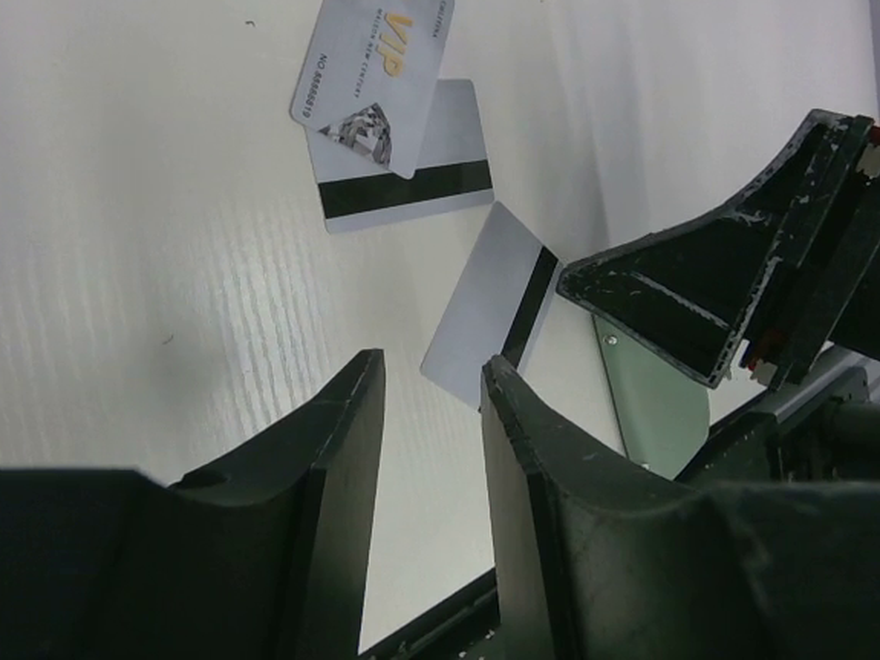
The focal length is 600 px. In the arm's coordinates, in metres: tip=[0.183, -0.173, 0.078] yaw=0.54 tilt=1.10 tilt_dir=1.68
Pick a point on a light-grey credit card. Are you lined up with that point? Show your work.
Light-grey credit card: at (365, 89)
Going straight down, the gripper lands at: (303, 363)
Gap right in the image ≈ 0.022 m
Gap up in the image ≈ 0.100 m
Image right, in the arm's axes = (cos(yaw), sin(yaw)) = (cos(0.54), sin(0.54)) = (0.858, 0.514)
Image up, in the arm's axes = (-sin(yaw), cos(yaw)) = (-0.514, 0.858)
Move = gap right * image right + gap up * image up = 0.022 * (0.858, 0.514) + 0.100 * (-0.514, 0.858) = (-0.033, 0.097) m
New position = tip + move = (0.183, -0.173) + (-0.033, 0.097) = (0.150, -0.076) m
Length of the move = sqrt((-0.033)^2 + 0.097^2) = 0.102 m
Lined up (within 0.02 m)? 0.102 >= 0.02, so no
